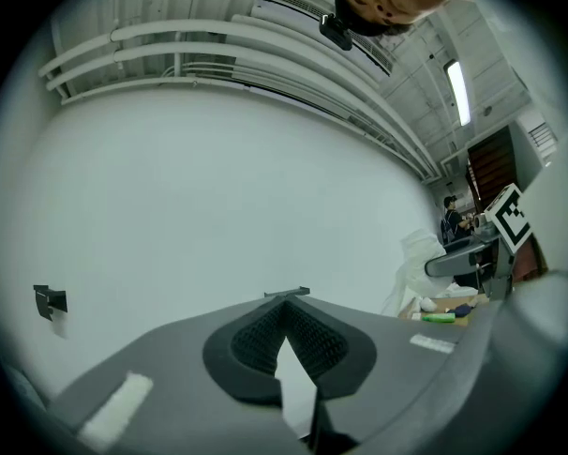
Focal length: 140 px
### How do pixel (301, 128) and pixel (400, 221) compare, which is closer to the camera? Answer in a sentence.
Measured from the camera, the closer of pixel (301, 128) and pixel (400, 221) is pixel (301, 128).

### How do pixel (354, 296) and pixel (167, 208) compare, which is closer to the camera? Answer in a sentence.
Measured from the camera, the closer of pixel (354, 296) and pixel (167, 208) is pixel (167, 208).

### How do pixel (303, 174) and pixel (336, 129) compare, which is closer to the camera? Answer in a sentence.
Measured from the camera, the closer of pixel (303, 174) and pixel (336, 129) is pixel (303, 174).

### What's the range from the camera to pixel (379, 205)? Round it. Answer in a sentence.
Pixel (379, 205) sits 108 cm from the camera.

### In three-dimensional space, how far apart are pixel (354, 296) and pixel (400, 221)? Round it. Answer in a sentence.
Measured point to point, pixel (354, 296) and pixel (400, 221) are 104 cm apart.

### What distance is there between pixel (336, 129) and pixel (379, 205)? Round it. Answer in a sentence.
Taking depth into account, pixel (336, 129) and pixel (379, 205) are 86 cm apart.

